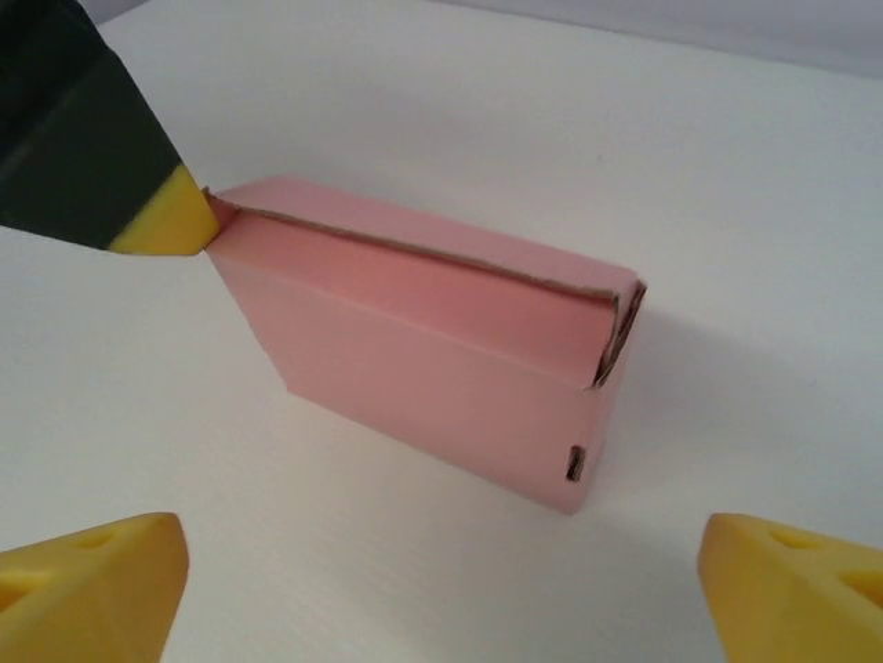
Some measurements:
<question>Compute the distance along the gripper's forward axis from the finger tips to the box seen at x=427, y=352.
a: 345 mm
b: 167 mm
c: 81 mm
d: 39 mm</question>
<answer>c</answer>
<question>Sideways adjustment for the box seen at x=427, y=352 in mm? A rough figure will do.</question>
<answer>Left by 7 mm.</answer>
